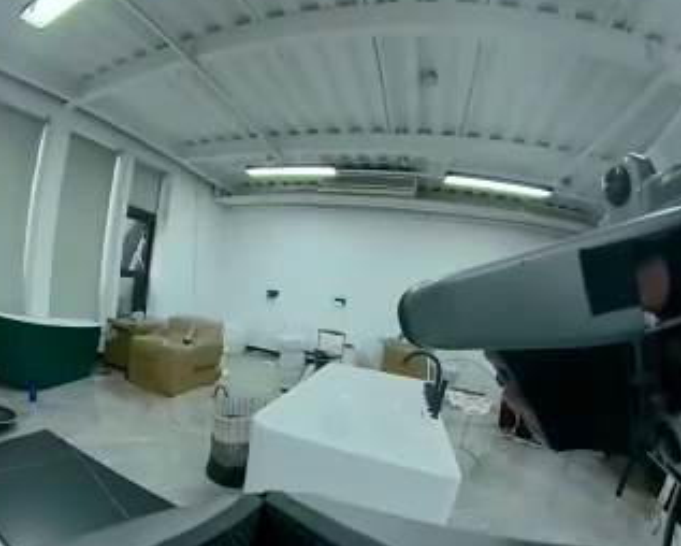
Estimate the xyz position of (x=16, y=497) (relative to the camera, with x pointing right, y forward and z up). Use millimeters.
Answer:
(-376, 198, -258)

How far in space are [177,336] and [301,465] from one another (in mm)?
2241

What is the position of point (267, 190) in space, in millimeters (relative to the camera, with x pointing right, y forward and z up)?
(-1157, 5316, 1391)

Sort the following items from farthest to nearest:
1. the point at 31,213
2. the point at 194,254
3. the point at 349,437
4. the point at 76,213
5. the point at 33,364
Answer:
the point at 194,254 > the point at 76,213 > the point at 31,213 > the point at 33,364 > the point at 349,437

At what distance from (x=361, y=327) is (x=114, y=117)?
425.2 centimetres

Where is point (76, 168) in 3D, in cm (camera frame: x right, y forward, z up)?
(-268.5, 272.7, 126.4)

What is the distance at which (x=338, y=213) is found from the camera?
17.171ft

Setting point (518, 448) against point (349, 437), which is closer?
point (349, 437)

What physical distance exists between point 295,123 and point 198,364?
9.103ft

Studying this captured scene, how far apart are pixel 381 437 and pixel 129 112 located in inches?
155.56

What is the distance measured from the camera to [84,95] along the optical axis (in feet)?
7.71

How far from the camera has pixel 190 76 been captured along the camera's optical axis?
2.61 metres

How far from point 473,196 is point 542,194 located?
4.620 feet

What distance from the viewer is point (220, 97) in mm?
3001

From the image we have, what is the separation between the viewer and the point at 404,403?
1656 millimetres

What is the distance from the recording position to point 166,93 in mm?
2829

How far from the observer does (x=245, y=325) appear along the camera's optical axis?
17.091ft

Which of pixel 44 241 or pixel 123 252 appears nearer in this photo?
pixel 44 241

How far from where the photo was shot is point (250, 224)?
5425 mm

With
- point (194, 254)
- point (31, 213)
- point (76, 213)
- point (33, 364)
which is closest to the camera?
point (33, 364)

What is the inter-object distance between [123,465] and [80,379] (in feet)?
5.20

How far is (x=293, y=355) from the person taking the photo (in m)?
4.45

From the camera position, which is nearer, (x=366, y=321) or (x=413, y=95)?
(x=413, y=95)
